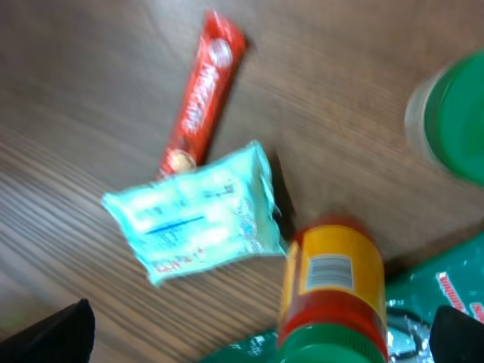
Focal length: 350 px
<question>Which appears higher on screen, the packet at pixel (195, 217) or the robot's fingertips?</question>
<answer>In the 2D image, the packet at pixel (195, 217) appears higher than the robot's fingertips.</answer>
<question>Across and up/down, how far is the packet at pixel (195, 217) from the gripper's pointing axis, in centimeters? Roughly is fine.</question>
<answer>Move the gripper 5cm left and 5cm down.</answer>
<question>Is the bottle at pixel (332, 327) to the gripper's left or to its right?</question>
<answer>The bottle at pixel (332, 327)? right.</answer>
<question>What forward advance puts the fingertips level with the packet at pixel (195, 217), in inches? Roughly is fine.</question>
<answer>Approximately 6in.</answer>
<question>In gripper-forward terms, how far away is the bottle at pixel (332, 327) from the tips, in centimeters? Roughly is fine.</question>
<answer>2cm along the approach axis.</answer>
